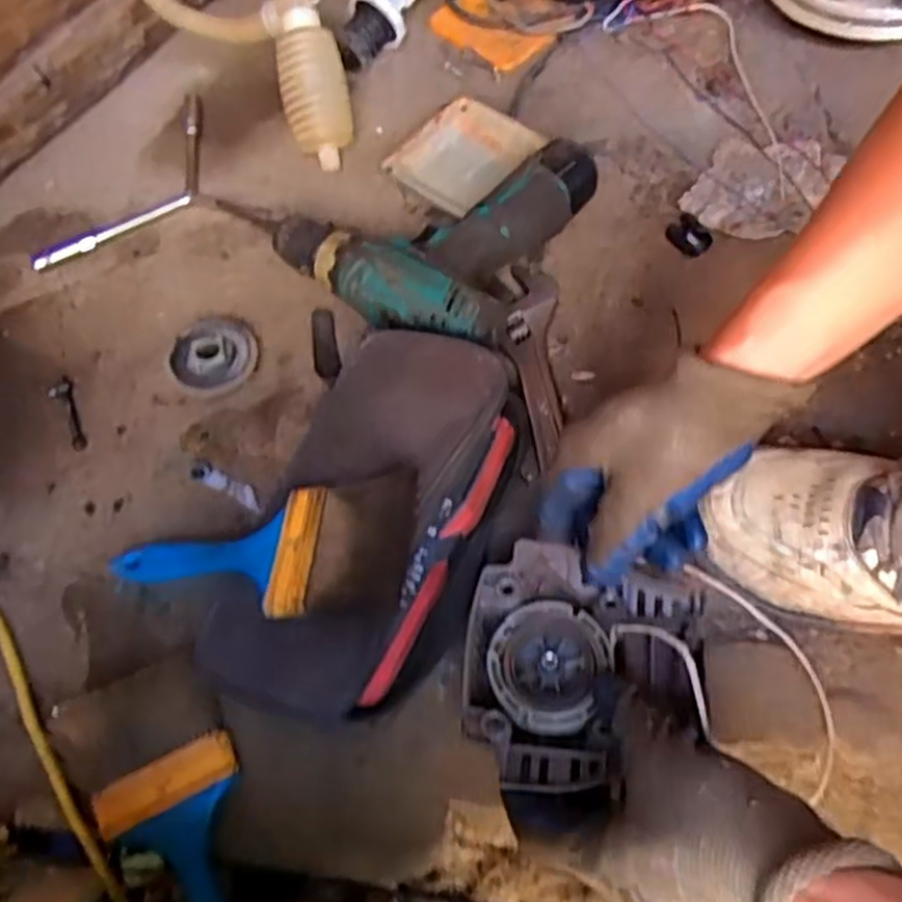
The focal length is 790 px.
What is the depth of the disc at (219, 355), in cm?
55.4
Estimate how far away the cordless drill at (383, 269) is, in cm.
59.2
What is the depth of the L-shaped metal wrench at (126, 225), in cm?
64.4
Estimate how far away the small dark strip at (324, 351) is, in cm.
55.8
